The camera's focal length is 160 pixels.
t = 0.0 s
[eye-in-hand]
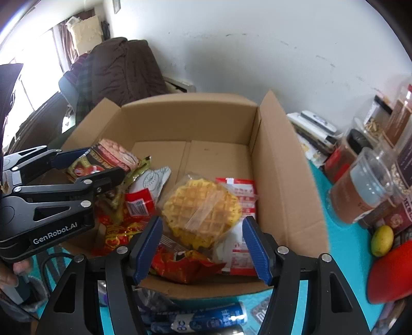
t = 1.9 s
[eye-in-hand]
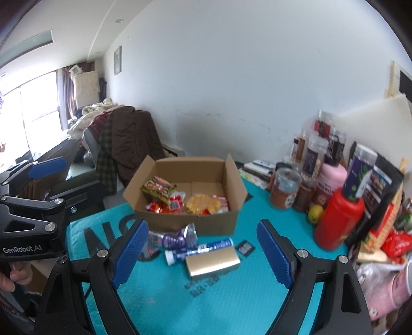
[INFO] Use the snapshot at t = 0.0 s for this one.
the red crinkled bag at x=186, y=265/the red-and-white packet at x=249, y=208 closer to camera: the red crinkled bag
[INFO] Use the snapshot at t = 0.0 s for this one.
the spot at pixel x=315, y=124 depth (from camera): 280 mm
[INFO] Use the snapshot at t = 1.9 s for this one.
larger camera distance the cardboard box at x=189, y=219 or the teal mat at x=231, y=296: the cardboard box
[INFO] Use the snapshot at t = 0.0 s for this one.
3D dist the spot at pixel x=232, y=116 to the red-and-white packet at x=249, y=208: 144 mm
